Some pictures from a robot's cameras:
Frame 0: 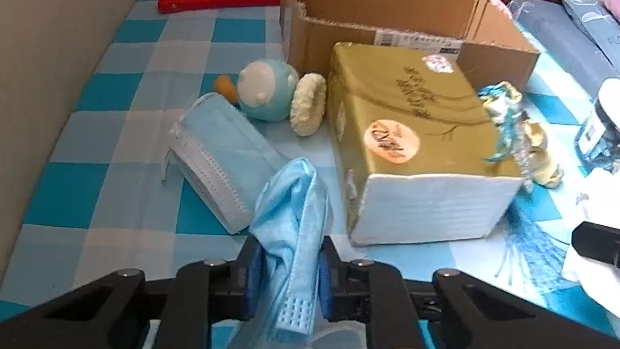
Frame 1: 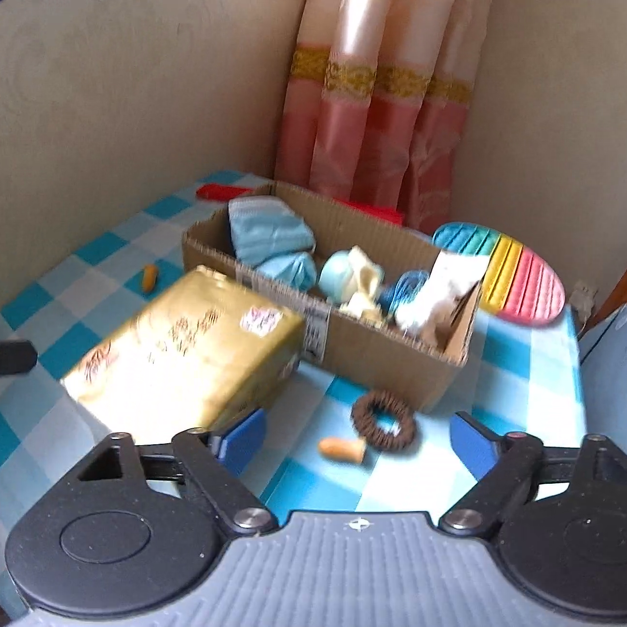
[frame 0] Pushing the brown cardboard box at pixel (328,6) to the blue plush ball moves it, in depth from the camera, closer
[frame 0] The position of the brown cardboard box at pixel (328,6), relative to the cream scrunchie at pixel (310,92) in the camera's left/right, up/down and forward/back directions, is 1 inch right, 4 inches up and 5 inches forward.
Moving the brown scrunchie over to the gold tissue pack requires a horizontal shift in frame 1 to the left.
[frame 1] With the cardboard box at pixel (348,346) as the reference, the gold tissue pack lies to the left in the picture.
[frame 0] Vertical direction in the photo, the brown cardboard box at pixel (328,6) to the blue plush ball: down.
